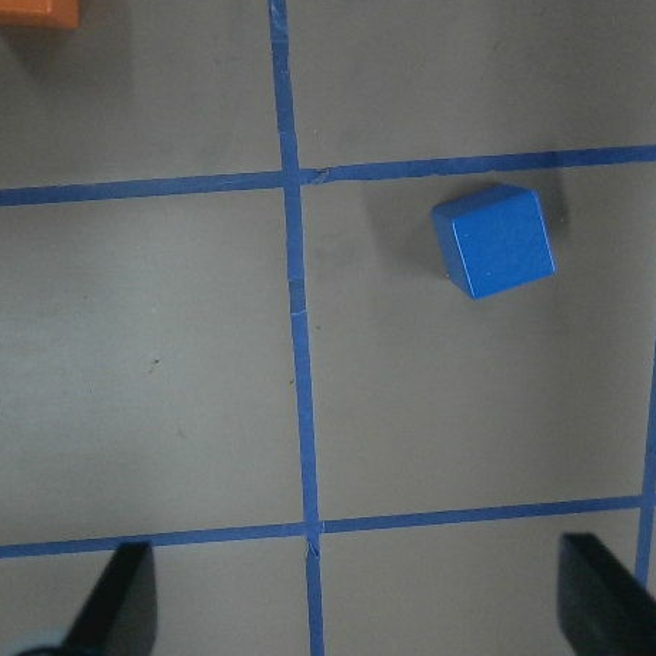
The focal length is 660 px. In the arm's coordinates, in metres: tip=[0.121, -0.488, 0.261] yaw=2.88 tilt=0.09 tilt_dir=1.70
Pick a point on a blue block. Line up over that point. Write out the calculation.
Blue block: at (492, 233)
Where the gripper would land: (307, 321)
Error right in the image ≈ 0.100 m
Error up in the image ≈ 0.057 m
Image right, in the arm's axes = (cos(yaw), sin(yaw)) = (cos(2.88), sin(2.88)) = (-0.966, 0.259)
Image up, in the arm's axes = (-sin(yaw), cos(yaw)) = (-0.259, -0.966)
Move = error right * image right + error up * image up = 0.100 * (-0.966, 0.259) + 0.057 * (-0.259, -0.966) = (-0.111, -0.029) m
Target = tip + move = (0.121, -0.488) + (-0.111, -0.029) = (0.010, -0.517) m
Distance to move = sqrt((-0.111)^2 + (-0.029)^2) = 0.115 m
Lined up to begin with (within 0.02 m)? 0.115 >= 0.02, so no
